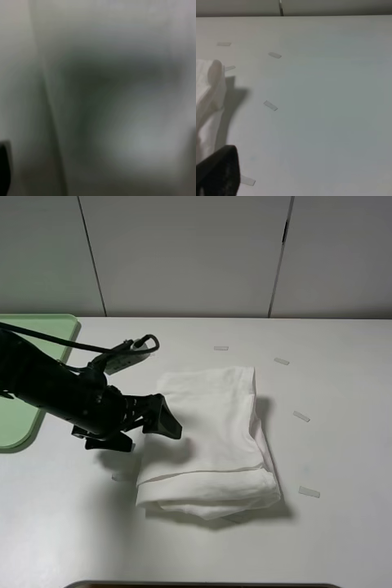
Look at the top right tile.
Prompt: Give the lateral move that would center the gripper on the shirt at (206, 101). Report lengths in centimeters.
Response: left: 20.2 centimetres

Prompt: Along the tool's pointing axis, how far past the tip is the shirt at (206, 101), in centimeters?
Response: 28.9 centimetres

